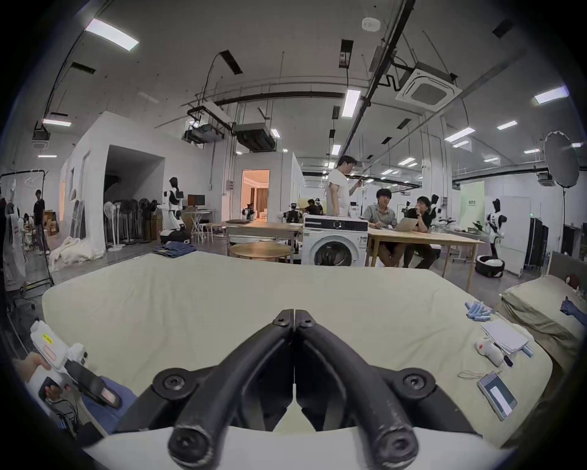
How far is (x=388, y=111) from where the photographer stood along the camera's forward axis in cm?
521.0

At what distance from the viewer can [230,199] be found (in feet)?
21.165

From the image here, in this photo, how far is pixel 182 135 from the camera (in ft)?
15.997

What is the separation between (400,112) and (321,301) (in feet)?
26.537

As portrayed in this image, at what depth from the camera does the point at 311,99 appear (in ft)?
17.834

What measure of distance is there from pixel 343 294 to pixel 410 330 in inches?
12.59

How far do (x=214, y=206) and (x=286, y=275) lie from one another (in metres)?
5.903

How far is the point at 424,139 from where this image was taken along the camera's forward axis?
15.934 ft

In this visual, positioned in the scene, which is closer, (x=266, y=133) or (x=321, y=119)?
(x=266, y=133)

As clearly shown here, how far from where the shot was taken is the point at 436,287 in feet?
2.288

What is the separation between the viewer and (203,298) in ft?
1.832

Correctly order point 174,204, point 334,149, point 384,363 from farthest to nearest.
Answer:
point 334,149
point 174,204
point 384,363

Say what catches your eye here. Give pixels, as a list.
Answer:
- shirt (126, 396)
- phone (497, 396)
- notebook (505, 337)

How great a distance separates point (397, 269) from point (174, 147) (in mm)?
5983

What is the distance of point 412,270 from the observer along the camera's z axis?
963 mm

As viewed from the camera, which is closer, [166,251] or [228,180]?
[166,251]

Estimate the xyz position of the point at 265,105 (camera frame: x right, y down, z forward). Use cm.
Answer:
(-116.7, -539.2, 590.2)

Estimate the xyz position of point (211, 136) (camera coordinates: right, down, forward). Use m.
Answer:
(-2.839, -3.401, 4.964)
